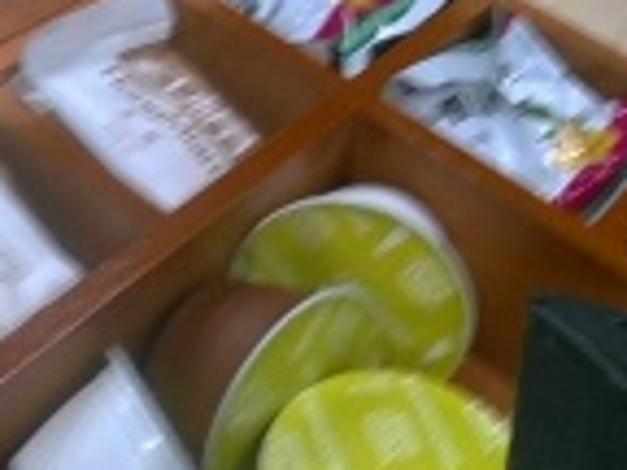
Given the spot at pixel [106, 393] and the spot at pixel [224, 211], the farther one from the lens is the spot at pixel [224, 211].
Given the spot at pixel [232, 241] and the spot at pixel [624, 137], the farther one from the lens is the spot at pixel [624, 137].
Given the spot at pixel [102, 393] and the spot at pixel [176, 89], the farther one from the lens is the spot at pixel [176, 89].
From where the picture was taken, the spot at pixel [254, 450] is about 178 mm away.
